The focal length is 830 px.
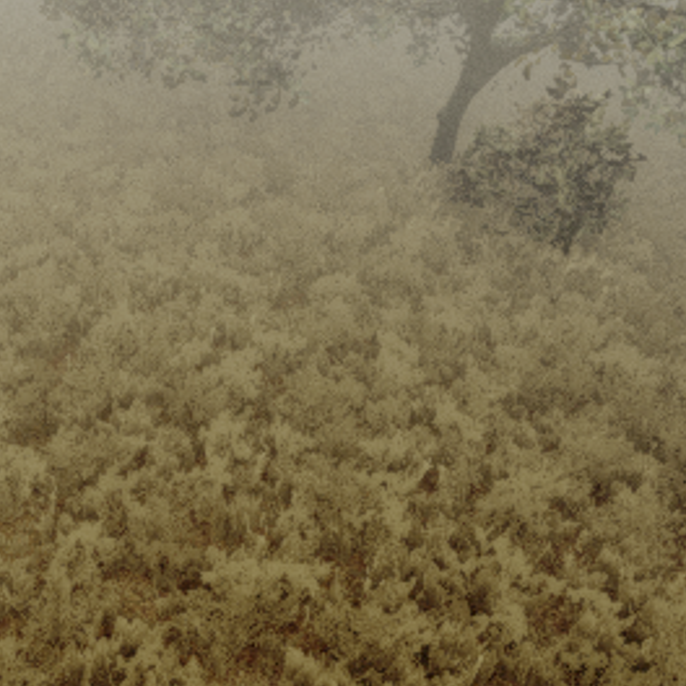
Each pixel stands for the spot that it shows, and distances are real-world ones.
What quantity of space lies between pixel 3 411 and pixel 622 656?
5445 mm

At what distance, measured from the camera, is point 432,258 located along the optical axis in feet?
41.7

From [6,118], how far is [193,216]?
5.55 meters

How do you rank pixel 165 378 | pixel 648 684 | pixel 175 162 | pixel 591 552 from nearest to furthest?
pixel 648 684 < pixel 591 552 < pixel 165 378 < pixel 175 162

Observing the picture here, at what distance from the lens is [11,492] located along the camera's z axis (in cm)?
669

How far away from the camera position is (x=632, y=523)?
8.03 meters

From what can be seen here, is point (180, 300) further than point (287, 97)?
No

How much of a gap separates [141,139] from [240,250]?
4.26 m

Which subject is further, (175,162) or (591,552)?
(175,162)

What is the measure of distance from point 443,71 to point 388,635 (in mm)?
23103

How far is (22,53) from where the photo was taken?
67.0 feet

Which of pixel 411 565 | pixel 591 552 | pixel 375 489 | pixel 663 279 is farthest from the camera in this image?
pixel 663 279

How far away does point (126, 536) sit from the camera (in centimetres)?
654

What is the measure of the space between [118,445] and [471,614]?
327 cm

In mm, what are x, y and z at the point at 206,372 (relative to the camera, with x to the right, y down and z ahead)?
(-1443, 308, 8508)

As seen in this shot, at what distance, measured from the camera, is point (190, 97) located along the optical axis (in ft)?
63.8

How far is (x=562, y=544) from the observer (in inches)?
322

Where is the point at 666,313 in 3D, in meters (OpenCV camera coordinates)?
(3.97, -0.39, 11.77)

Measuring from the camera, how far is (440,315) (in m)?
10.6

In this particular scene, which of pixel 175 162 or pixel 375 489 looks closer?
pixel 375 489

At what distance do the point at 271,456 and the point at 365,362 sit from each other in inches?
78.0

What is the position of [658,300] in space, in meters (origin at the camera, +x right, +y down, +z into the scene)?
(4.38, -0.63, 13.29)

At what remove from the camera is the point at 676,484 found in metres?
9.13
